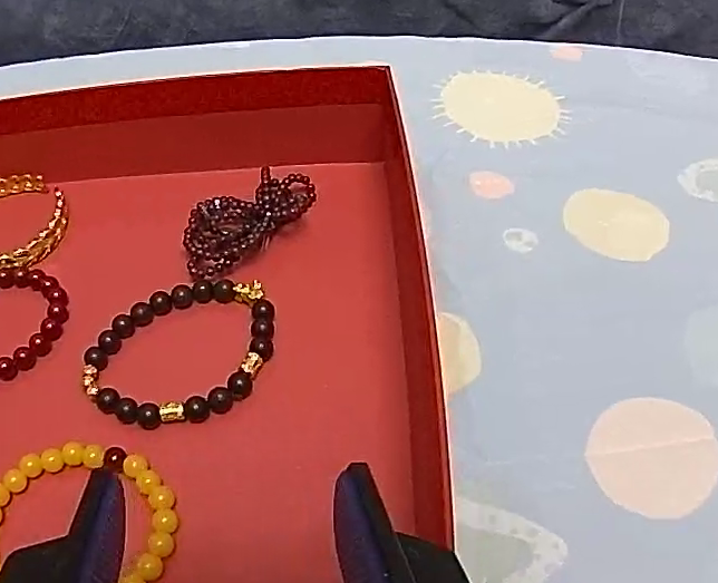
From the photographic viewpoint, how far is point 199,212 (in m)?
0.27

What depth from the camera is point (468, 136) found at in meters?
0.32

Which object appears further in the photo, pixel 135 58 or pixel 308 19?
pixel 308 19

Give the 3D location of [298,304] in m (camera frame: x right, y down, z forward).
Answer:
(-0.022, 0.005, 0.245)

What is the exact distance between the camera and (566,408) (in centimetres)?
21.8

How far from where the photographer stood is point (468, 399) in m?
0.22

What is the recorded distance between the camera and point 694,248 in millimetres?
268

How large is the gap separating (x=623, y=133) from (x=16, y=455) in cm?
30.2

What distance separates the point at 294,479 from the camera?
199mm

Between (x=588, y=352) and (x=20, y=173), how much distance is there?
0.25 metres

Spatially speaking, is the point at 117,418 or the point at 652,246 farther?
the point at 652,246

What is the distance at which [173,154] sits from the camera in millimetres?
288

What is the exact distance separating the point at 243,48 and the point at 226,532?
11.16 inches

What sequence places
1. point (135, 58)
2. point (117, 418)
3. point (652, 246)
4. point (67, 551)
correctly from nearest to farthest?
point (67, 551) → point (117, 418) → point (652, 246) → point (135, 58)

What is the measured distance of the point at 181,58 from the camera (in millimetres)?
372

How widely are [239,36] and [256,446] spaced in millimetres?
660

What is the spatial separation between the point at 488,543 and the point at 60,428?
0.14 m

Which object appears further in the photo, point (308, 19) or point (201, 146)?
point (308, 19)

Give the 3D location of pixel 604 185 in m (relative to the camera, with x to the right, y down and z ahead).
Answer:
(0.111, -0.047, 0.293)

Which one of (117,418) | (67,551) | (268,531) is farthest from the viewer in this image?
(117,418)

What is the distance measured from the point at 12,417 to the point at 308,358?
10.4cm

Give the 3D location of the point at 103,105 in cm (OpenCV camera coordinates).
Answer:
(-10.4, -7.9, 26.7)

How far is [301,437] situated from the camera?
20.9 centimetres
